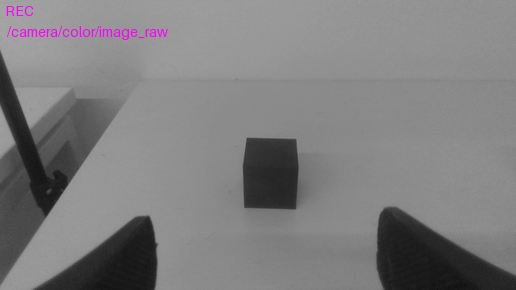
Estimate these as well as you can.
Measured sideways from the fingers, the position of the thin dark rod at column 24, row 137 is 11.0 in to the left.
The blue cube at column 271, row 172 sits 8.2 in from the gripper's fingertips.
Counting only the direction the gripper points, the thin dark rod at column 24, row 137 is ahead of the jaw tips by 12.2 in.
